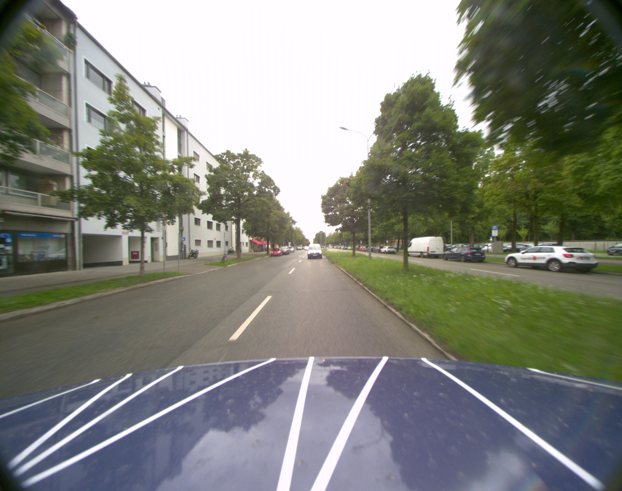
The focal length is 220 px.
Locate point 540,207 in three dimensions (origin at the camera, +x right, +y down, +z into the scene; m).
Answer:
(16.67, -2.92, 15.93)

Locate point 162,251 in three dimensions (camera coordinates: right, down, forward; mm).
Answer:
(-14874, 316, 21690)

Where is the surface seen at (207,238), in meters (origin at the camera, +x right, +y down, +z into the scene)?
(-15.15, -1.35, 31.68)

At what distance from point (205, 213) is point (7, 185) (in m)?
14.5

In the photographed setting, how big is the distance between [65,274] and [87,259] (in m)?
5.34

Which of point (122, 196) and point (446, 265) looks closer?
point (122, 196)

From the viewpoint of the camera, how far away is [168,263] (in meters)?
20.9

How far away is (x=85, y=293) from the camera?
7956 millimetres

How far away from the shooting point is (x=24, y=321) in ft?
18.1

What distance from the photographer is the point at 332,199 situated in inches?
883

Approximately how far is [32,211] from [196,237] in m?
17.1

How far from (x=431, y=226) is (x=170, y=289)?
3127 cm

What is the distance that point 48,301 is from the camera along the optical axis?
6737mm

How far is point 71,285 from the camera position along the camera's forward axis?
976 cm

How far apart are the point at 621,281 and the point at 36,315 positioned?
21.6 metres

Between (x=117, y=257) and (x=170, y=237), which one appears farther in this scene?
(x=170, y=237)

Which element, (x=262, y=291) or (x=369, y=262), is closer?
(x=262, y=291)

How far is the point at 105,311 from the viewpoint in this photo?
6240 millimetres

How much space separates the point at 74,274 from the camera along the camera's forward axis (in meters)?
12.7

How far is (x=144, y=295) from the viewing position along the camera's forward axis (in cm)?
838

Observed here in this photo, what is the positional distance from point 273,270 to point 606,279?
17.6m

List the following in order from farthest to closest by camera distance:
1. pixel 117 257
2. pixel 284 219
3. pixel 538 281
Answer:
pixel 284 219 → pixel 117 257 → pixel 538 281

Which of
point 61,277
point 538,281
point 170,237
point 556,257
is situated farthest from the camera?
point 170,237
